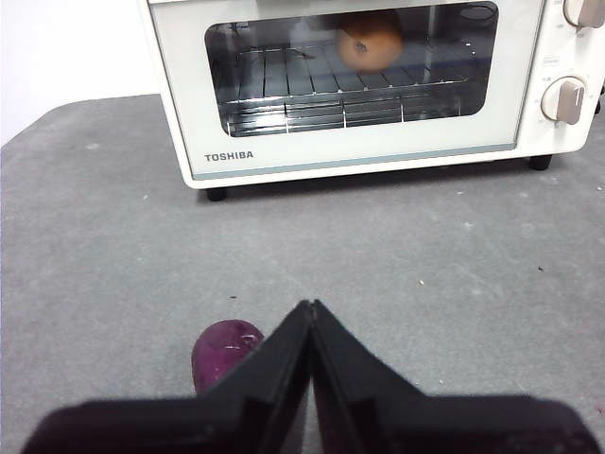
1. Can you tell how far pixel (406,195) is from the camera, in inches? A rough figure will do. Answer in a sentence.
The camera is separated from pixel (406,195) by 16 inches.
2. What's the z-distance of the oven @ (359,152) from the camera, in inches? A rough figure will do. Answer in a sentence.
The estimated depth of the oven @ (359,152) from the camera is 15 inches.
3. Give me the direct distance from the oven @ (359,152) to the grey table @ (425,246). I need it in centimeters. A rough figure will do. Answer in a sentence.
The distance of the oven @ (359,152) from the grey table @ (425,246) is about 10 centimeters.
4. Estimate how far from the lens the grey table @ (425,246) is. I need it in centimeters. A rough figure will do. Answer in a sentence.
The camera is separated from the grey table @ (425,246) by 34 centimeters.
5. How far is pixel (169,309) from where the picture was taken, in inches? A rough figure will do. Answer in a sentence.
The range from the camera to pixel (169,309) is 12 inches.
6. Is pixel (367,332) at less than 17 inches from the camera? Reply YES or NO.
YES.
